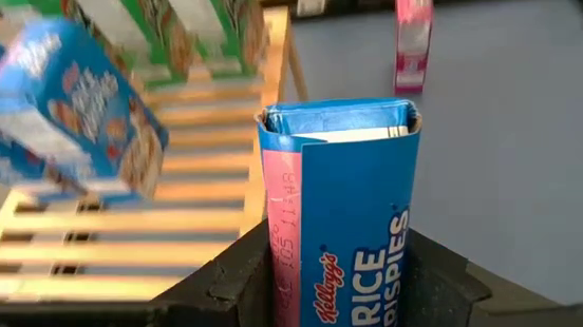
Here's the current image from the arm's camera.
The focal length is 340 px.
* **sensor-to-surface at column 127, row 283 distance:** 9.9 inches.
* **depth of the surface at column 40, row 34:** 8.4 inches.
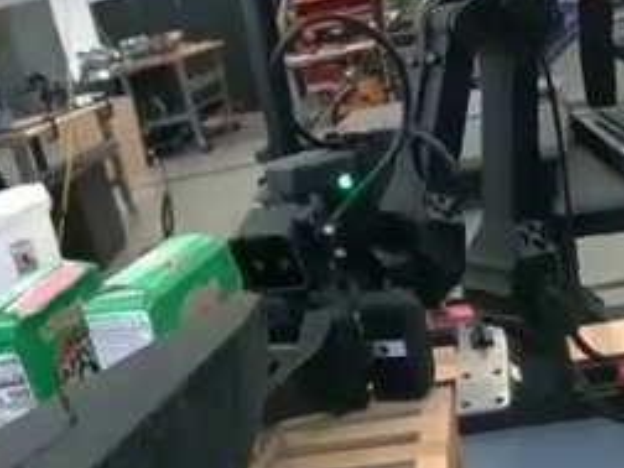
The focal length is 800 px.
* **sensor-to-surface at column 196, row 147 distance:** 221.9 inches.
* **depth of the surface at column 622, row 186:** 41.9 inches.
